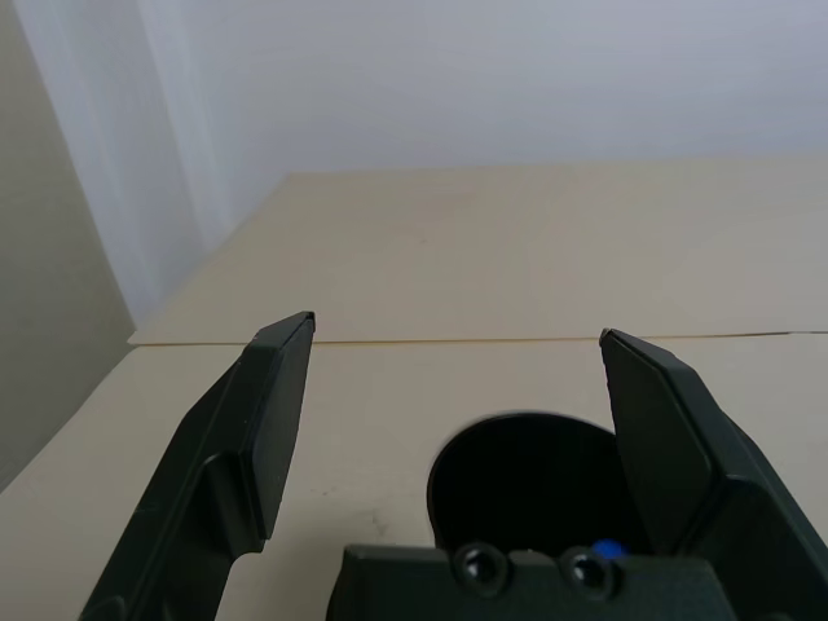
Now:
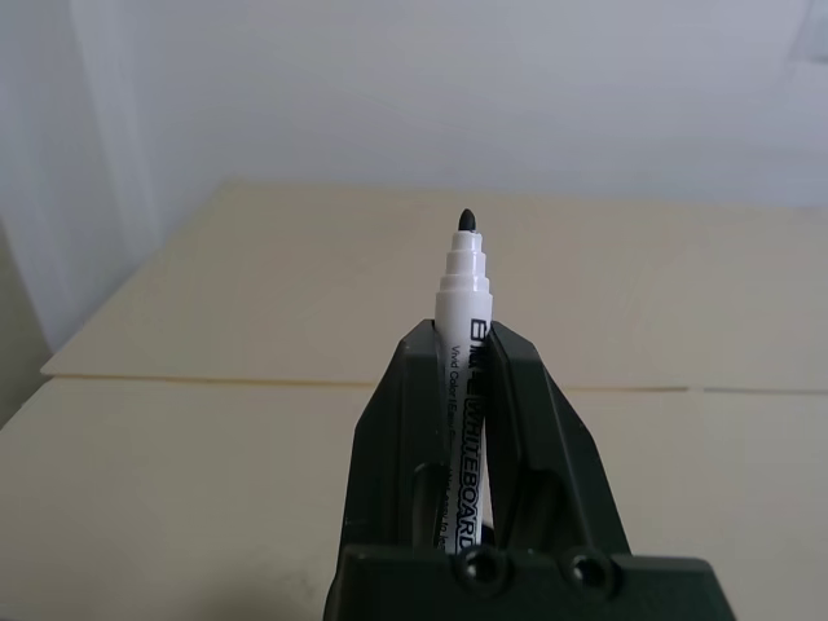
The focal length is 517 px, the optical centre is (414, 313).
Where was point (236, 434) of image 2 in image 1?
[305, 389]
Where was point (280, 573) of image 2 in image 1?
[351, 513]
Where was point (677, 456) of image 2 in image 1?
[777, 398]
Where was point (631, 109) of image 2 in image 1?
[705, 55]
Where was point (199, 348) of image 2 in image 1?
[269, 316]
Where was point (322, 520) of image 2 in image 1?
[392, 465]
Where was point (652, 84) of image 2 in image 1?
[728, 24]
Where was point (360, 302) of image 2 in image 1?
[423, 267]
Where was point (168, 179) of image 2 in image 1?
[237, 173]
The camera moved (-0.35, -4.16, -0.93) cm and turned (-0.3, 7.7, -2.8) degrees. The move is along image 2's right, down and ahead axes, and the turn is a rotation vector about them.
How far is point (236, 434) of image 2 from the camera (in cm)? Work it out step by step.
Same point in image 1: (305, 389)
Lens distortion: small
Corrected for the turn = (305, 389) rotated by (0.3, -7.7, 2.8) degrees = (226, 382)
Parallax in y = 382 - 434 = -52 px
Pixels from centre = 382 - 313 = 69 px
Depth = (focal length * move down - pixels from centre * move ahead) / parallax = (517 * (-4.16) - 69 * (-0.93)) / (-52) = (-2150.72 - (-64.17)) / (-52) = -2086.55 / (-52) = 40.1 cm
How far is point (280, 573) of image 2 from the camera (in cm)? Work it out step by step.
Same point in image 1: (351, 513)
Lens distortion: small
Corrected for the turn = (351, 513) rotated by (0.3, -7.7, 2.8) degrees = (269, 510)
Parallax in y = 510 - 573 = -63 px
Pixels from centre = 510 - 313 = 197 px
Depth = (focal length * move down - pixels from centre * move ahead) / parallax = (517 * (-4.16) - 197 * (-0.93)) / (-63) = (-2150.72 - (-183.21)) / (-63) = -1967.51 / (-63) = 31.2 cm
